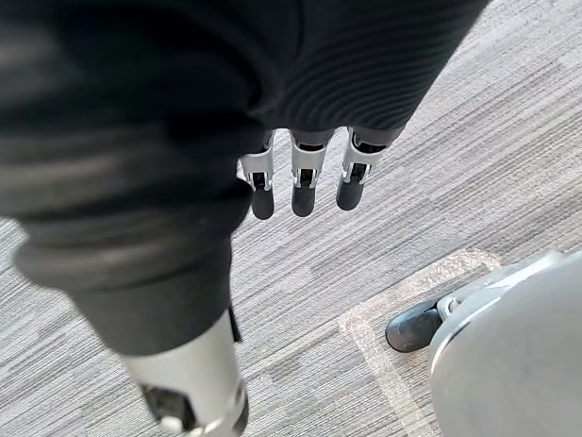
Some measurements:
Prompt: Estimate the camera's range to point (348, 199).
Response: 18.2 centimeters

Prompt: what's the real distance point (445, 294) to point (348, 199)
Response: 42.5 centimeters

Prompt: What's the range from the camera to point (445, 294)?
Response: 50.5 centimeters

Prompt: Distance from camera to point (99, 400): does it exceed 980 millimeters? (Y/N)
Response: N

